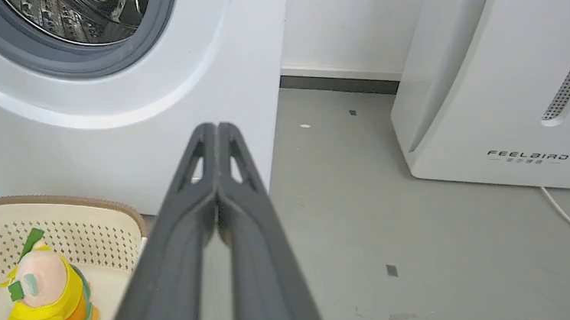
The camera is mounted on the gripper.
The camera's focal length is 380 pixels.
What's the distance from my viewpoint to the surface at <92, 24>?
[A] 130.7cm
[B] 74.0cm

B

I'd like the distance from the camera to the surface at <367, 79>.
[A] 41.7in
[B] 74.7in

A

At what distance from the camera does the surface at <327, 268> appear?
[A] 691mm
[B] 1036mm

A

